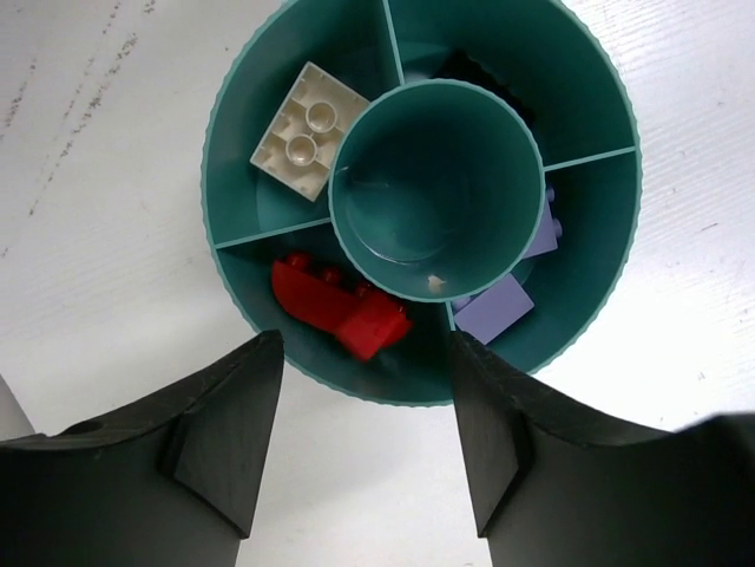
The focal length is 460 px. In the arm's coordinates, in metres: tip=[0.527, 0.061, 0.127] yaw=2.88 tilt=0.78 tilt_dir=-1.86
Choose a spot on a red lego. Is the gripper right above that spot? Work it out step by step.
Red lego: pixel (366, 318)
Spot straight below the gripper: (364, 321)
Gap right in the image: about 0.002 m
Gap up in the image: about 0.001 m
Image right, in the arm's axes = (cos(yaw), sin(yaw)) = (cos(2.88), sin(2.88)) = (-0.966, 0.259)
Image up, in the arm's axes = (-sin(yaw), cos(yaw)) = (-0.259, -0.966)
Move = gap right * image right + gap up * image up = 0.002 * (-0.966, 0.259) + 0.001 * (-0.259, -0.966) = (-0.002, 0.000) m
Target = tip + move = (0.527, 0.061) + (-0.002, 0.000) = (0.525, 0.061) m
Length of the move = sqrt((-0.002)^2 + 0.000^2) = 0.002 m
Lined up (within 0.02 m)? 0.002 < 0.02, so yes
